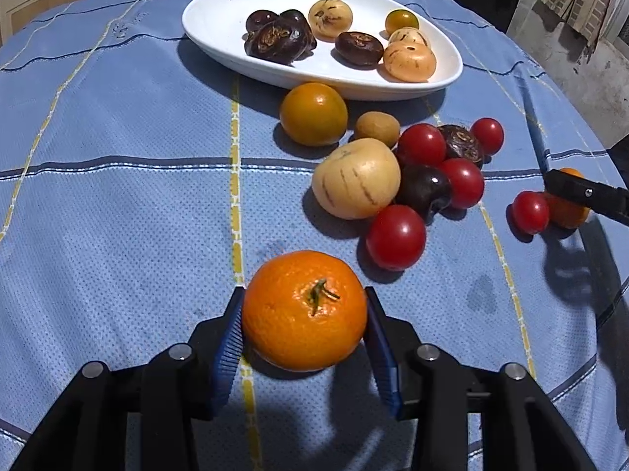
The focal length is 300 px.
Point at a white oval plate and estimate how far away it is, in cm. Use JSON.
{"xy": [220, 15], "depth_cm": 23.7}
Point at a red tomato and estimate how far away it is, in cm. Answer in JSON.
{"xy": [530, 211], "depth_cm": 16.0}
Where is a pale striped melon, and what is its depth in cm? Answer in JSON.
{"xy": [355, 178], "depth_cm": 12.4}
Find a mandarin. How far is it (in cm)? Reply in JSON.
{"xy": [298, 324], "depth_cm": 8.9}
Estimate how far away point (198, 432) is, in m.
0.094
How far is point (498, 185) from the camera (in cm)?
19.2
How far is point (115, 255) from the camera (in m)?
0.125
